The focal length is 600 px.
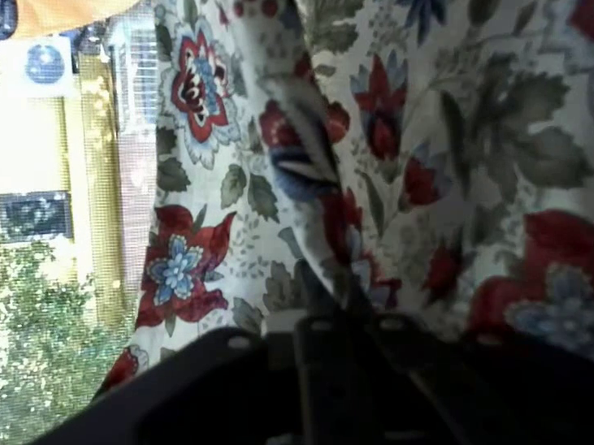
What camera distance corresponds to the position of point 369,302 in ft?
0.506

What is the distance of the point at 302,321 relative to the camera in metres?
0.131

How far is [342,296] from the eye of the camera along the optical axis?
0.474 feet

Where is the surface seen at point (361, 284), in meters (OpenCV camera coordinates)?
(0.016, 0.016, 0.155)

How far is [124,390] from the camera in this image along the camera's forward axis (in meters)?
0.102

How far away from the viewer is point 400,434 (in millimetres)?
100

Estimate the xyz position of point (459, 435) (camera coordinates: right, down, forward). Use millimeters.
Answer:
(24, 31, 92)

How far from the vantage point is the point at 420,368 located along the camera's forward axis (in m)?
0.108

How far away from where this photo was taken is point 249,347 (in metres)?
0.117

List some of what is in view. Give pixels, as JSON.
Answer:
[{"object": "curtain", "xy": [517, 148]}]

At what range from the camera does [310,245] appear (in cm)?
15.9
